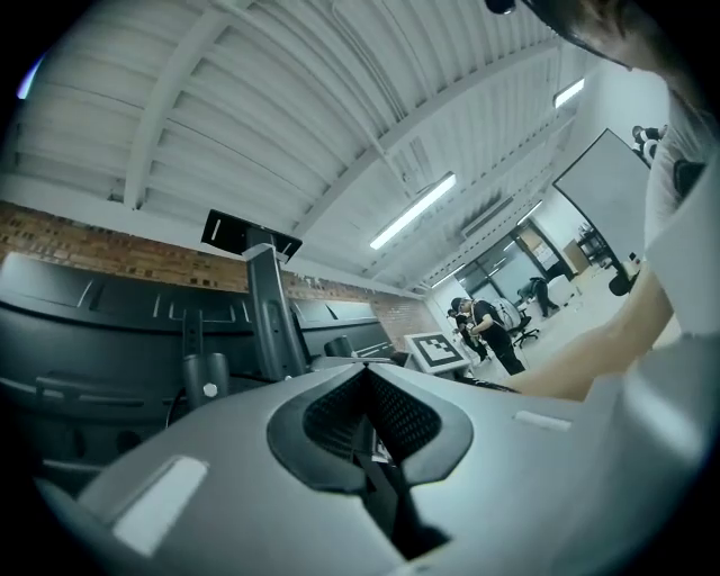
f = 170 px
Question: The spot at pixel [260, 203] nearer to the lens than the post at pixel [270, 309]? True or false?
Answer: false

